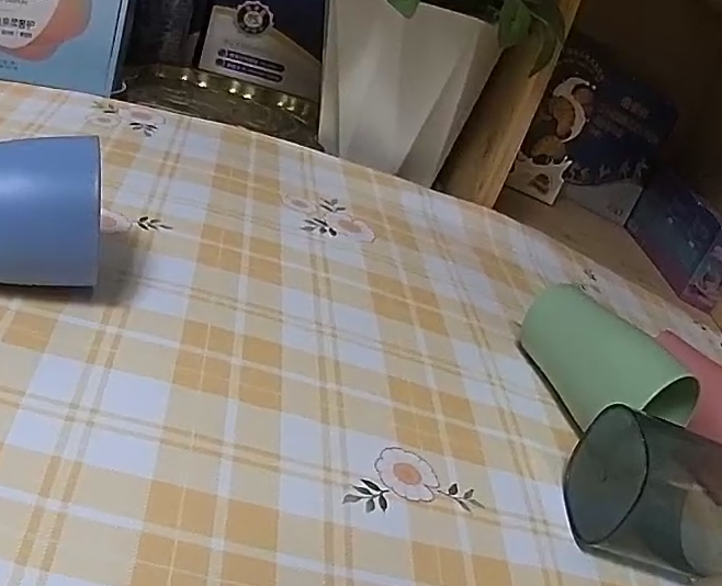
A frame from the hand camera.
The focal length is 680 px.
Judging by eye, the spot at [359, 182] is 0.57 m from the camera.
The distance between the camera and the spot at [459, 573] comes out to 0.25 m.
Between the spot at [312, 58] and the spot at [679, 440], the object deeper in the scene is the spot at [312, 58].
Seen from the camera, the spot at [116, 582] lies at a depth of 0.19 m.
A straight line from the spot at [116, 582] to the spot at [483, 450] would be 0.20 m long.
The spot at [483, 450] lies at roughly 0.33 m from the camera.
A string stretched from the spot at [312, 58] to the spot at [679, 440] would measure 0.65 m.
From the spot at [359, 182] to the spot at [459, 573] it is 0.37 m.
